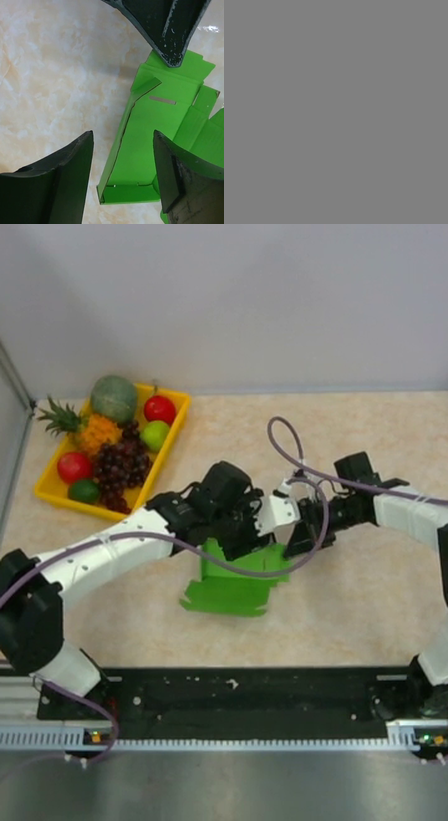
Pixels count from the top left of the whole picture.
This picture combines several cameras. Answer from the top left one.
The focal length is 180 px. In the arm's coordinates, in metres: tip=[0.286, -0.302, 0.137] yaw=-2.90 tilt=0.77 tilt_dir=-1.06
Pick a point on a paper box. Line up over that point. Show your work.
Paper box: at (156, 121)
Where the gripper would land: (132, 126)
Offset right in the picture ≈ 0.022 m
Offset up in the picture ≈ 0.003 m
Picture right, in the arm's axes = (cos(yaw), sin(yaw)) = (cos(-2.90), sin(-2.90)) = (-0.971, -0.239)
Picture up, in the arm's axes = (-sin(yaw), cos(yaw)) = (0.239, -0.971)
Move = offset right × picture right + offset up × picture up = 0.022 × (-0.971, -0.239) + 0.003 × (0.239, -0.971) = (-0.021, -0.008) m
Goal = tip + move = (0.286, -0.302) + (-0.021, -0.008) = (0.265, -0.310) m
Length of the move = √((-0.021)² + (-0.008)²) = 0.022 m
Lined up already (within 0.02 m)? 0.022 ≥ 0.02, so no
